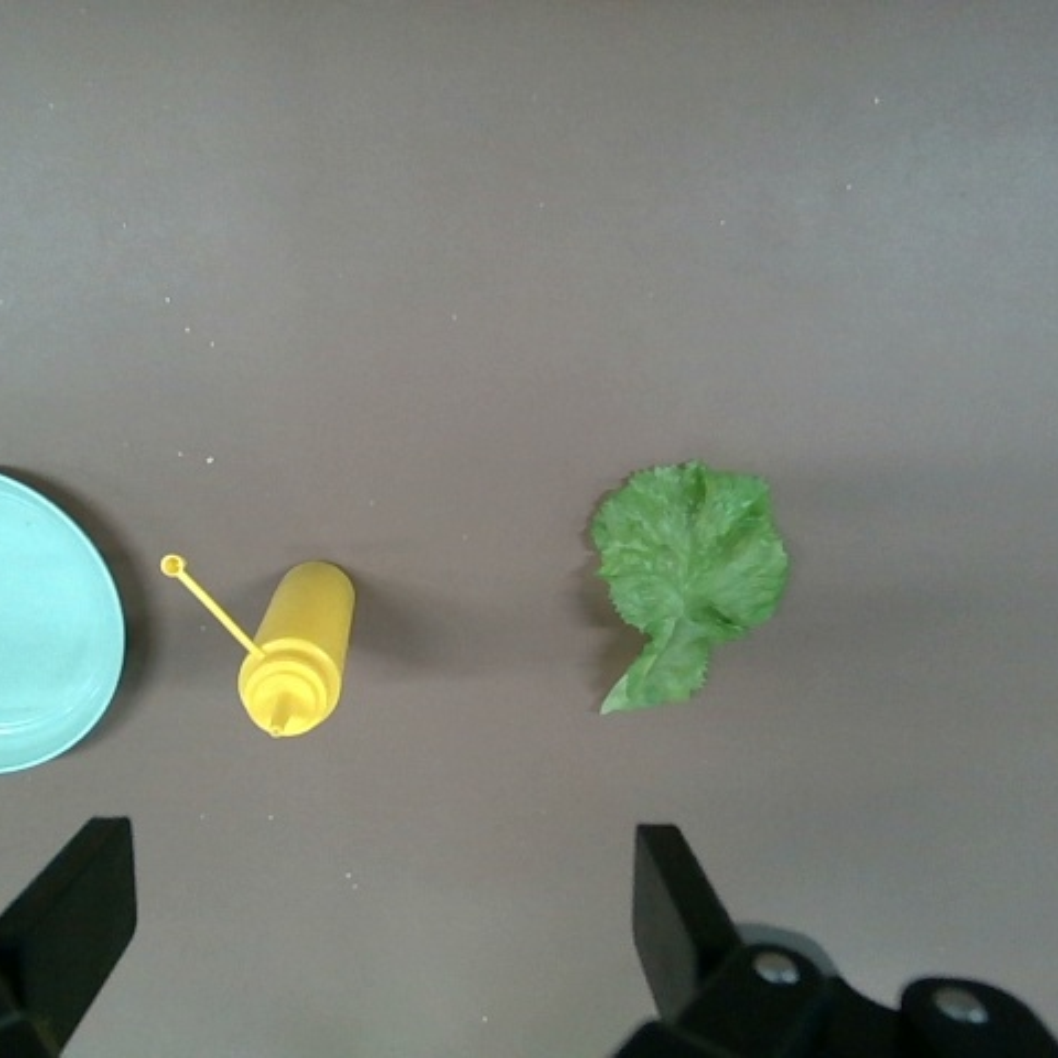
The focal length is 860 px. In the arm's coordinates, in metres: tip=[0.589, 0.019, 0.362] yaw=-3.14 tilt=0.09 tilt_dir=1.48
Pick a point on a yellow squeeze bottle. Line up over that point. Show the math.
Yellow squeeze bottle: pixel (294, 671)
Going straight down, the gripper lands at: (429, 507)
Offset right in the image ≈ -0.059 m
Offset up in the image ≈ -0.049 m
Image right, in the arm's axes = (cos(yaw), sin(yaw)) = (cos(-3.14), sin(-3.14)) = (-1.000, -0.002)
Image up, in the arm's axes = (-sin(yaw), cos(yaw)) = (0.002, -1.000)
Move = offset right · image right + offset up · image up = -0.059 · (-1.000, -0.002) + (-0.049) · (0.002, -1.000) = (0.059, 0.049) m
Target = tip + move = (0.589, 0.019) + (0.059, 0.049) = (0.648, 0.068) m
Length of the move = √(0.059² + 0.049²) = 0.077 m
Lined up to begin with (within 0.02 m)? 0.077 ≥ 0.02, so no
